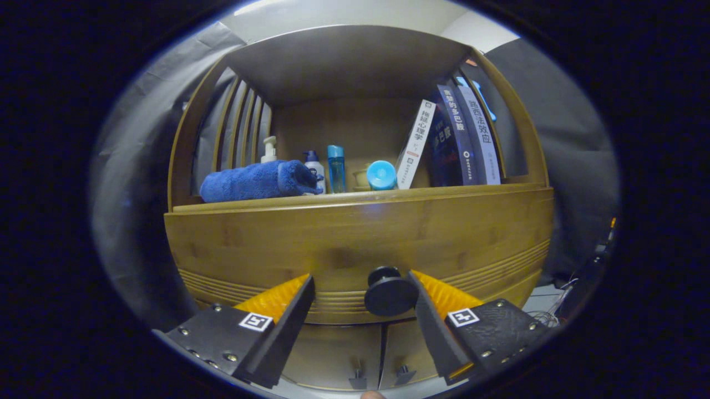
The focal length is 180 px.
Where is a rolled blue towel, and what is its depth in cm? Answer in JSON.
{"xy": [258, 181], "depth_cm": 20.7}
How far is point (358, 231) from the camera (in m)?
0.150
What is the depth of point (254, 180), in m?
0.206
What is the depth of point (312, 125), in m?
0.494
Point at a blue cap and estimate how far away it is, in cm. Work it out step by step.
Position in the image: (381, 175)
Edge pixels: (366, 175), (396, 175)
Size in pixels = 396 - 366 = 30 px
Actual size ≈ 3.3 cm
Distance from the camera = focal length · actual size / size in pixels = 180 · 3.3 / 30 = 19.8 cm
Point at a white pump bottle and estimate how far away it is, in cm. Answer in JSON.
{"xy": [269, 149], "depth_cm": 39.7}
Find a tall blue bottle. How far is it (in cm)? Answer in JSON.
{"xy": [336, 168], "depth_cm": 42.6}
